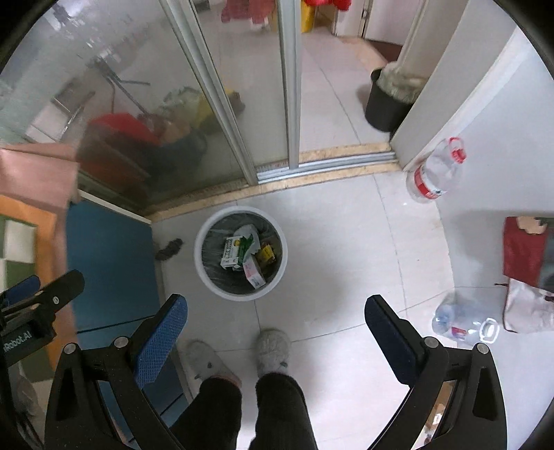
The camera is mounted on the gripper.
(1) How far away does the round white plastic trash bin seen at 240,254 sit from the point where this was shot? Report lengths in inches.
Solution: Somewhere near 25.1 in.
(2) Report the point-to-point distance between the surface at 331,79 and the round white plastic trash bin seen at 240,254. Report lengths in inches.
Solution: Just about 40.6 in.
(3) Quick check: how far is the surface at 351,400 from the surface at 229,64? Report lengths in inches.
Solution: It comes to 44.1 in.
